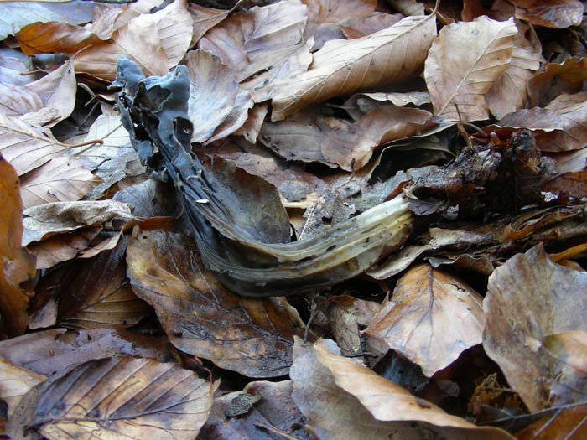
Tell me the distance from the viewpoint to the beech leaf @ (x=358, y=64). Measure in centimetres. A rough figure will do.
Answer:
29 centimetres
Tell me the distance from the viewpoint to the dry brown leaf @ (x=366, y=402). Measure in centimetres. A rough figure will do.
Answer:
18 centimetres
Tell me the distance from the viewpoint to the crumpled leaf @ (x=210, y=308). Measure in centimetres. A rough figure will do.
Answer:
23 centimetres
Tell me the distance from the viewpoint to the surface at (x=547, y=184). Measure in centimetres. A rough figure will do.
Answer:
23 centimetres
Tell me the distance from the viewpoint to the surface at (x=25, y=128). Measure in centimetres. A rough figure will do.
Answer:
27 centimetres
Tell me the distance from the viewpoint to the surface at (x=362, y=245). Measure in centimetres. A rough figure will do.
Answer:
23 centimetres
